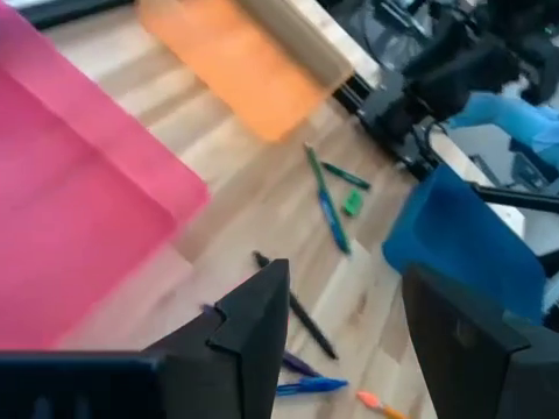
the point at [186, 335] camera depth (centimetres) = 6.6
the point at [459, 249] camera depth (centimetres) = 59.6
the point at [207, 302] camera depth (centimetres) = 37.4
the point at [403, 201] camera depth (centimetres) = 58.7
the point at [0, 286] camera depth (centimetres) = 30.6
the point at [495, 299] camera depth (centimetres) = 58.6
